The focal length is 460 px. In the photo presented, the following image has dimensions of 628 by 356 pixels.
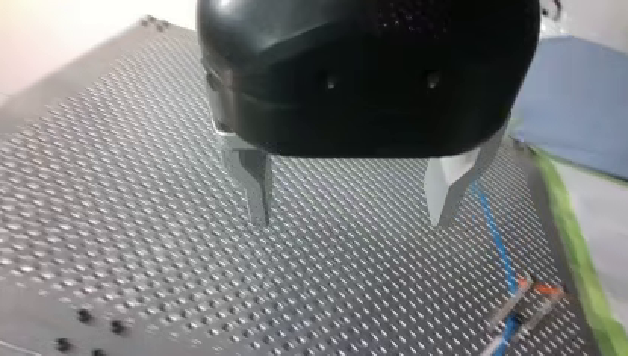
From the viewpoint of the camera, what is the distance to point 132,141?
1.998ft

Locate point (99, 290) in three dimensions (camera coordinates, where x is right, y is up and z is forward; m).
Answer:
(-0.197, -0.103, 0.421)

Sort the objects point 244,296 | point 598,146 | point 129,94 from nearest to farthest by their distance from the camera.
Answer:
point 244,296 → point 129,94 → point 598,146

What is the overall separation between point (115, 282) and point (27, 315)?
0.074 meters

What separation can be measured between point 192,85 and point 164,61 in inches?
3.43

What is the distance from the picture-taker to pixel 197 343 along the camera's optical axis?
0.405 meters

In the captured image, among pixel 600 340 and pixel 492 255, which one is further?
pixel 492 255

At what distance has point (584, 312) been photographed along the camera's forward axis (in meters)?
0.575

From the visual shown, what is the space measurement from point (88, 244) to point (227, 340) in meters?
0.173

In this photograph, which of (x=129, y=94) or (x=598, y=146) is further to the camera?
(x=598, y=146)

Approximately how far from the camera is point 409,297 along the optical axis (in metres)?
0.516

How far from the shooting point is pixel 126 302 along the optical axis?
0.419 meters

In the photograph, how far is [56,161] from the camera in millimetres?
541

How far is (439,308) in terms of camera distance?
51.6 centimetres

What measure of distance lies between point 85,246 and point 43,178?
0.379ft

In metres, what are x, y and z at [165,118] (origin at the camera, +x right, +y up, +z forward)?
(-0.214, 0.085, 0.671)

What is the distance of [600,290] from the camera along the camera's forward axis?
2.034ft
